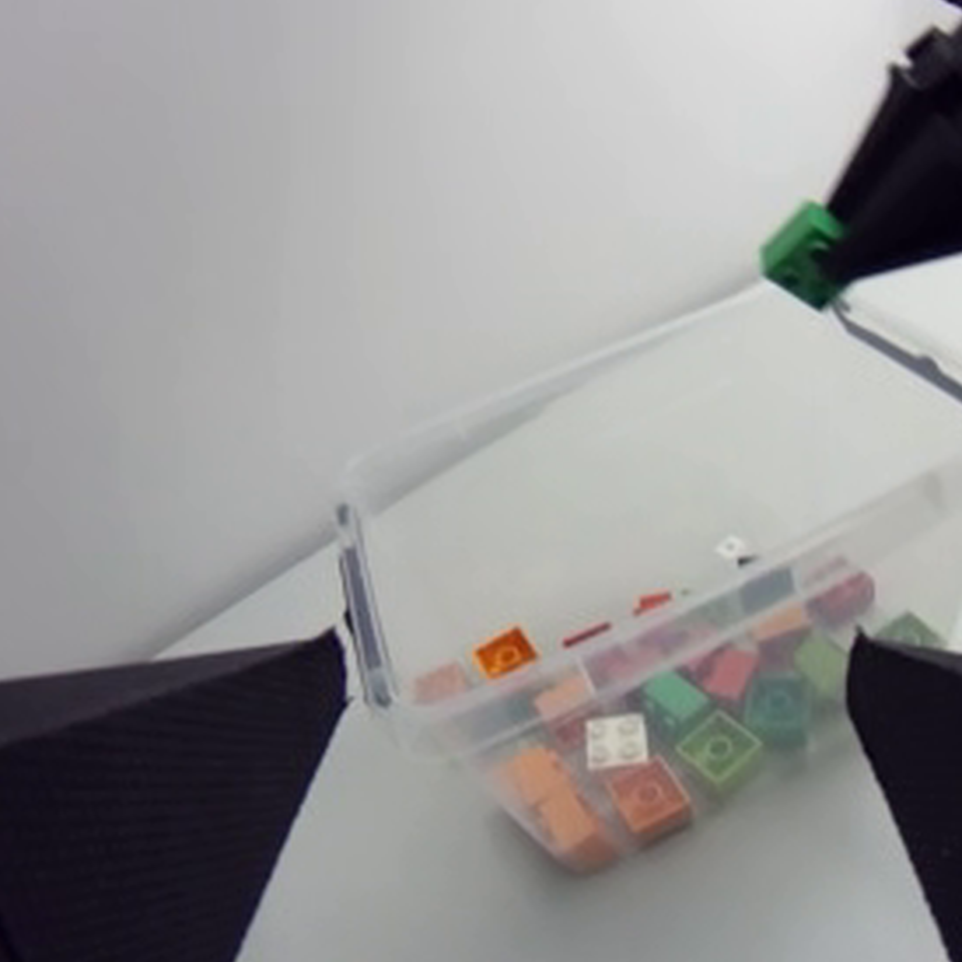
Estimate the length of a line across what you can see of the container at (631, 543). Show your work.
Physical span ~ 22.8 cm
Opposite edges: (610, 351), (788, 766)
Apparent span = sqrt((788 - 610)**2 + (766 - 351)**2) = 452 px
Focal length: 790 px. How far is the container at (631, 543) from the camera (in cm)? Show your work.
Distance from the camera = focal length * physical span / apparent span = 790 * 22.8 / 452 = 39.8 cm
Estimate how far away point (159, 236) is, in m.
0.49
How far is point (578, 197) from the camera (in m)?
0.70
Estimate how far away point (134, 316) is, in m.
0.50
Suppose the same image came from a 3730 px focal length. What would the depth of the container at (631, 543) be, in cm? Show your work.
Distance from the camera = focal length * physical span / apparent span = 3730 * 22.8 / 452 = 188.2 cm
